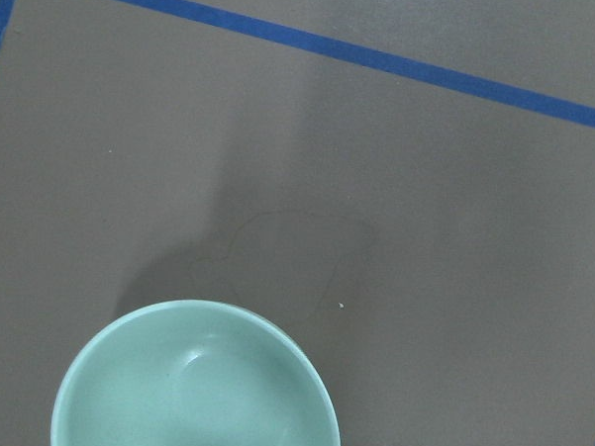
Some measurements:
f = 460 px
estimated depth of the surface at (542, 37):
25.3 centimetres
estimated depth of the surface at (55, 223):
27.1 centimetres
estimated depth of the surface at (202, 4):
26.4 centimetres
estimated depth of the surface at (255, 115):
26.3 centimetres
